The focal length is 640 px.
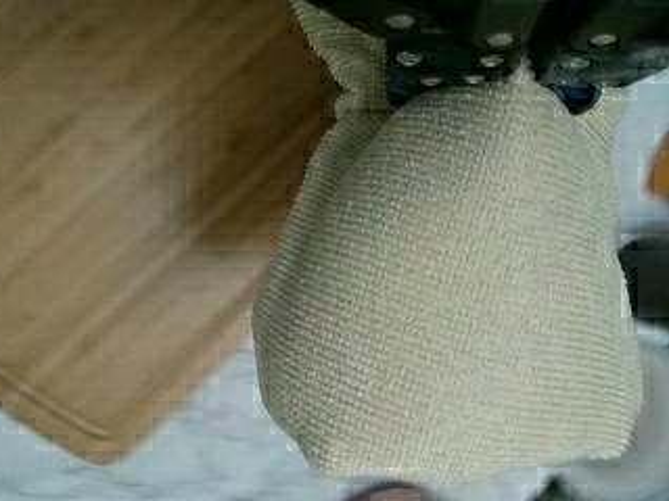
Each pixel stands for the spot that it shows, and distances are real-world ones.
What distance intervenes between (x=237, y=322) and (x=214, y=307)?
0.062ft

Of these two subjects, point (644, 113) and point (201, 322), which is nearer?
point (201, 322)

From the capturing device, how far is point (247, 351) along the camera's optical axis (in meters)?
0.465

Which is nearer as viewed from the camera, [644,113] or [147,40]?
[147,40]

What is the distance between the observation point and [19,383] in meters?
0.416

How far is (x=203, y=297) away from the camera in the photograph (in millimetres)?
437

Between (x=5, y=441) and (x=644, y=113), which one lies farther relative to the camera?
(x=644, y=113)

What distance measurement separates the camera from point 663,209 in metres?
0.520

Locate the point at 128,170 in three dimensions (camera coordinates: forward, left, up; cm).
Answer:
(41.6, 13.1, 5.1)

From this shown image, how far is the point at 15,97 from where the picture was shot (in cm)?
39.5

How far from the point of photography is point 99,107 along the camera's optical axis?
0.407 metres

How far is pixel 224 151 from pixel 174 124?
36 mm

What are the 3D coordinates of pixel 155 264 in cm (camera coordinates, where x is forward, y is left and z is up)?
(42.7, 11.7, -0.9)

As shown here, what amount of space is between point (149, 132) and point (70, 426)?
198 millimetres

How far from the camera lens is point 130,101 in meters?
0.411

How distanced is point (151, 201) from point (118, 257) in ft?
0.138

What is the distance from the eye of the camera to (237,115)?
16.83 inches

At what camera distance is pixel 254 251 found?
44.2cm

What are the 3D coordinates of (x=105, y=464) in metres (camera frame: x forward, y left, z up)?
(0.449, 0.156, -0.147)

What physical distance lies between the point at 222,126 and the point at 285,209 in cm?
6.9

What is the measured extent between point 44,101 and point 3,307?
13.0 centimetres
